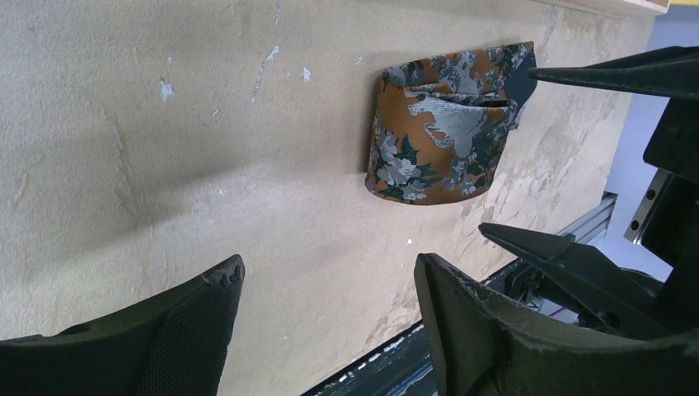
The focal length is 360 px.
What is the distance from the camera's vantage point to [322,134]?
20.9cm

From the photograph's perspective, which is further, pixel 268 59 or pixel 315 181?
pixel 315 181

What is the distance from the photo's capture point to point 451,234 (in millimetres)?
338

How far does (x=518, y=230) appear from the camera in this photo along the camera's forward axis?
0.723ft

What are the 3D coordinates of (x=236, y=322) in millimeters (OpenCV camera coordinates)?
(-70, 72, 210)

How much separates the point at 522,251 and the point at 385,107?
0.368 feet

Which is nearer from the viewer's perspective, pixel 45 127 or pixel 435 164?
pixel 45 127

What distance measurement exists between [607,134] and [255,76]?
1.935 ft

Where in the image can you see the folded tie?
[437,140]

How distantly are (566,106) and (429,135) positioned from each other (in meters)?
0.323

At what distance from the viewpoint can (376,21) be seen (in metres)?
0.208

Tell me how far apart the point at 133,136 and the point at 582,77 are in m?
0.203

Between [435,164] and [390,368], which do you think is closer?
[435,164]

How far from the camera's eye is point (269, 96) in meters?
0.181

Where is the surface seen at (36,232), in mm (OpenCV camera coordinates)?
(-124, 12, 137)

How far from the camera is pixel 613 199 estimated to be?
67.5cm

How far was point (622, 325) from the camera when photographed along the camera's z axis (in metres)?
0.168

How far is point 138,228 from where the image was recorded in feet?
0.524
